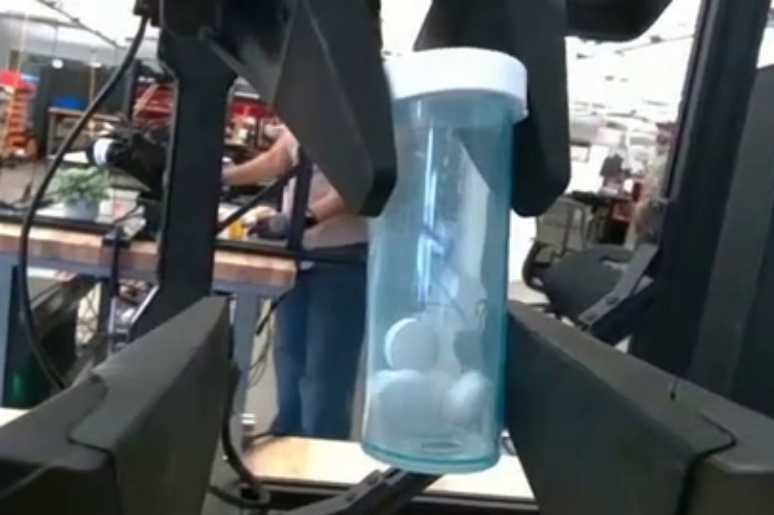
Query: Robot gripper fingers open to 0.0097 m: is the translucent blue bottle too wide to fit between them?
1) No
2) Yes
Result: 2
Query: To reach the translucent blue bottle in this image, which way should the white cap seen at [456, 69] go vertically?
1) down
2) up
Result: 1
